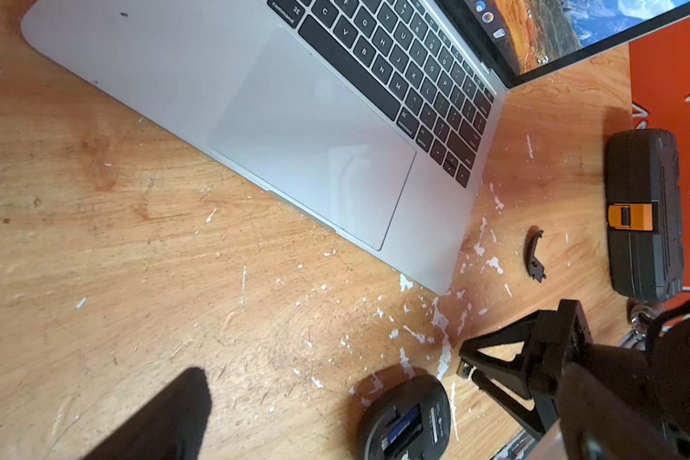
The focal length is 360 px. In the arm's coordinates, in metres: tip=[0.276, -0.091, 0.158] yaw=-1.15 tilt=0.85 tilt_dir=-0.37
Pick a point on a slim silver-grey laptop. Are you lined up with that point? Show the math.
Slim silver-grey laptop: pixel (321, 23)
Spot straight below the gripper: (224, 295)
Gap right in the picture: about 0.054 m
Gap up in the picture: about 0.164 m
Picture right, in the arm's axes = (cos(yaw), sin(yaw)) = (cos(-1.15), sin(-1.15)) = (0.408, -0.913)
Picture up, in the arm's axes = (-sin(yaw), cos(yaw)) = (0.913, 0.408)
Move = gap right * picture right + gap up * picture up = 0.054 * (0.408, -0.913) + 0.164 * (0.913, 0.408) = (0.172, 0.018) m
Goal = tip + move = (0.276, -0.091) + (0.172, 0.018) = (0.448, -0.073) m
Length of the move = sqrt(0.172^2 + 0.018^2) = 0.173 m
Lined up (within 0.02 m)? 0.173 >= 0.02, so no
